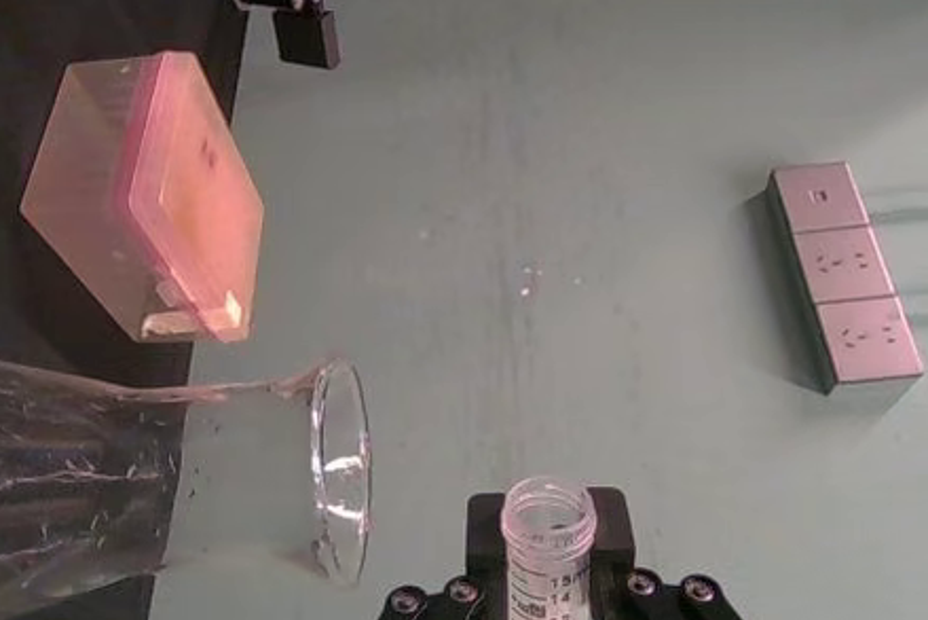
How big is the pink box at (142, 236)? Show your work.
True size ≈ 12.9 cm
Edges: (142, 58), (142, 339)
Size in pixels = 339 − 58 = 281 px
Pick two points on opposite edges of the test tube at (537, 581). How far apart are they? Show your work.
True size ≈ 1.4 cm
Edges: (508, 581), (586, 581)
Size in pixels = 586 − 508 = 78 px
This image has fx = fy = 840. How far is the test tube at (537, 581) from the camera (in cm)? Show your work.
Depth = focal length × true size / size in pixels = 840 × 1.4 / 78 = 15.1 cm
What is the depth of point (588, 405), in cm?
80.7
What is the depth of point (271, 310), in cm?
87.1
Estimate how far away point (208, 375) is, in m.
0.836
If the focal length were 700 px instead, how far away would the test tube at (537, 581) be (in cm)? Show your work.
Depth = focal length × true size / size in pixels = 700 × 1.4 / 78 = 12.6 cm
